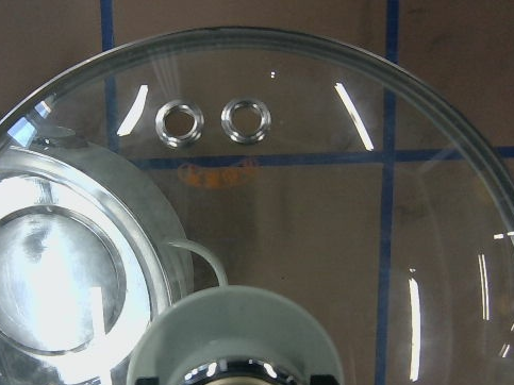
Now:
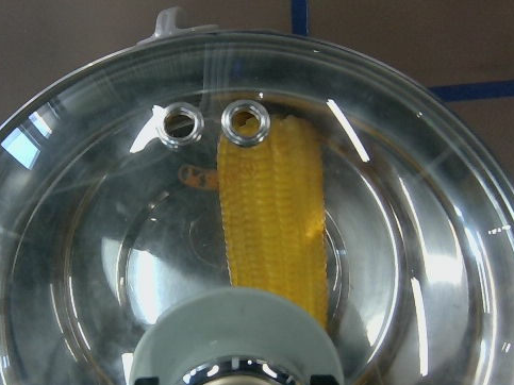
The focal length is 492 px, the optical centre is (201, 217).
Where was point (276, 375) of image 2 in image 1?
moved
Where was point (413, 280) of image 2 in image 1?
moved
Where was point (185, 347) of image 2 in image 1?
moved
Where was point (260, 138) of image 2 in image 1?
moved
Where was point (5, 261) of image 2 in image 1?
out of view
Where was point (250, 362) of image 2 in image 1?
moved
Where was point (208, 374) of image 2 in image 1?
moved
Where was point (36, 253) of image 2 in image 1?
out of view
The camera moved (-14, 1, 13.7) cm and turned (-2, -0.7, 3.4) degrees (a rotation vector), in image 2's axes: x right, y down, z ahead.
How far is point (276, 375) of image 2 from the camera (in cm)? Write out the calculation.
Same point in image 1: it moved, so can't triangulate
Depth ≈ 13.6 cm
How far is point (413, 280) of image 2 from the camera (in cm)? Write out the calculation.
Same point in image 1: it moved, so can't triangulate
Depth ≈ 23.4 cm
